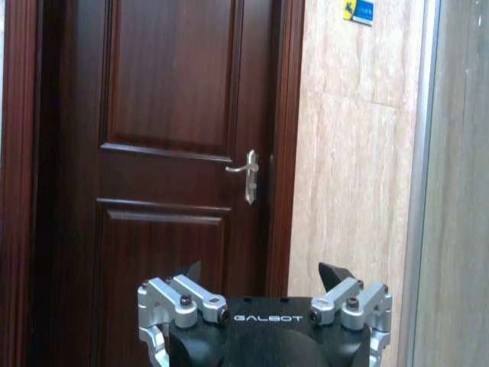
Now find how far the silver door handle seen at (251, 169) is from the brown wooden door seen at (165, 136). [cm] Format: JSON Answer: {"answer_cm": 31}
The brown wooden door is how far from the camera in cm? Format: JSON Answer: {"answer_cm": 85}
